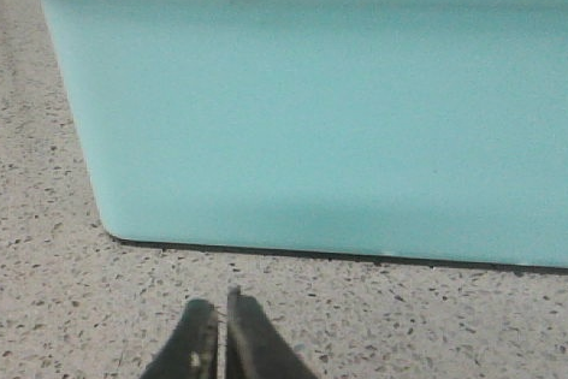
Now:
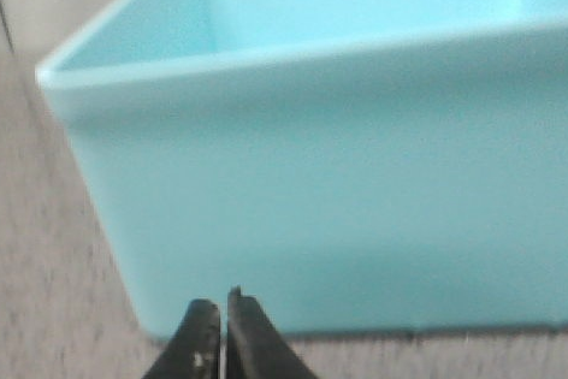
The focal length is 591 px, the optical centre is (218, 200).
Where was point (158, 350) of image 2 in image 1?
[120, 253]
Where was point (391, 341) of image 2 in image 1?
[359, 262]
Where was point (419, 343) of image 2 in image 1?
[386, 266]
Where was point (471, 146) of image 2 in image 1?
[479, 66]
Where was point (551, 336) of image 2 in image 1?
[518, 272]
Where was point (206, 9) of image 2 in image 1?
out of view
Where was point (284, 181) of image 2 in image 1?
[277, 84]
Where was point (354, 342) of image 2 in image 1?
[322, 262]
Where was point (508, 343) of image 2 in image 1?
[475, 273]
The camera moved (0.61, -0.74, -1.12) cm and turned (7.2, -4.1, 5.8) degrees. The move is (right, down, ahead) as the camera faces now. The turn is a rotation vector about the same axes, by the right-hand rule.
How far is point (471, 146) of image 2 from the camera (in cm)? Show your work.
Match in image 1: (479, 66)
Lens distortion: small
Without the rotation = (479, 66) rotated by (-7.2, 4.1, -5.8) degrees = (513, 111)
Parallax in x = 513 - 471 = 42 px
Pixels from centre = 513 - 218 = 295 px
Depth = (focal length * move right - pixels from centre * move ahead) / parallax = (591 * 0.61 - 295 * (-1.12)) / 42 = (360.51 - (-330.4)) / 42 = 690.91 / 42 = 16.5 cm
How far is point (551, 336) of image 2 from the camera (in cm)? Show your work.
Match in image 1: (518, 272)
Lens distortion: small
Without the rotation = (518, 272) rotated by (-7.2, 4.1, -5.8) degrees = (590, 318)
Parallax in x = 590 - 551 = 39 px
Pixels from centre = 590 - 218 = 372 px
Depth = (focal length * move right - pixels from centre * move ahead) / parallax = (591 * 0.61 - 372 * (-1.12)) / 39 = (360.51 - (-416.64)) / 39 = 777.15 / 39 = 19.9 cm
